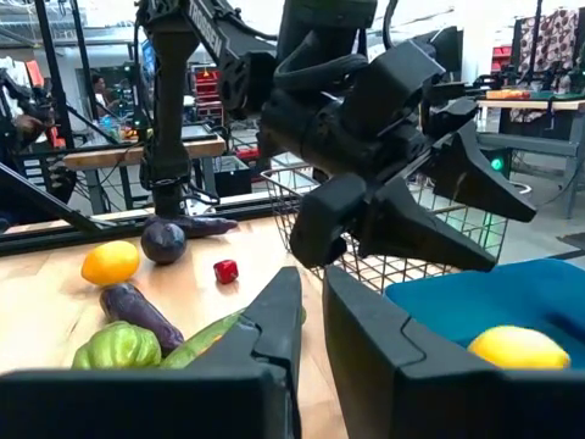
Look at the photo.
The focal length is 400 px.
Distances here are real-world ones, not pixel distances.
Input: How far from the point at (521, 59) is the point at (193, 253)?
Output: 416.9 cm or so.
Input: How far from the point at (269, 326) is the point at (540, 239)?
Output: 336.4 cm or so.
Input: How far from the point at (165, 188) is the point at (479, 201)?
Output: 54.0 cm or so.
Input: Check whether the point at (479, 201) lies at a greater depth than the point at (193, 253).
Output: No
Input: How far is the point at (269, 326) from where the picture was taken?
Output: Roughly 7.1 cm.
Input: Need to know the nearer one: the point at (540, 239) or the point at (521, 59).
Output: The point at (540, 239) is closer.
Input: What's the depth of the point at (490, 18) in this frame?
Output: Approximately 395.0 cm.
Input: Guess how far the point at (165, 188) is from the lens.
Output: Depth: 69.1 cm.
